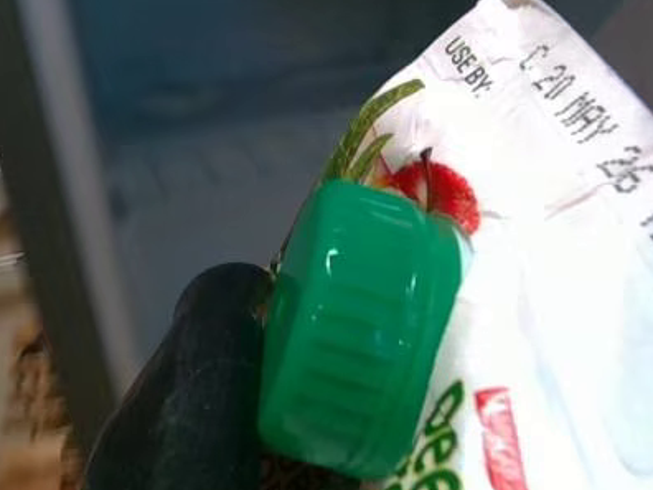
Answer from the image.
Input: what depth is the green screw cap at pixel (361, 325) at
Answer in cm. Answer in JSON.
Output: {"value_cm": 6.0}
Input: Range to the surface at (516, 282)? Answer in cm. Answer in JSON.
Output: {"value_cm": 6.6}
Input: Which is closer to the camera if you compare the surface at (381, 324) and the surface at (50, 103)? Answer in JSON.
Output: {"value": "surface at (381, 324)"}
Input: Estimate the real-world distance between the green screw cap at pixel (361, 325) and the surface at (408, 182). Answer in cm. Answer in JSON.
Output: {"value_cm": 2.1}
Input: Would you say the surface at (530, 240) lies more than 3 centimetres from where the camera is? Answer in JSON.
Output: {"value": true}
Input: Please tell me the depth of the surface at (366, 487) as seen from the camera. Answer in cm. Answer in JSON.
Output: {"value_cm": 6.4}
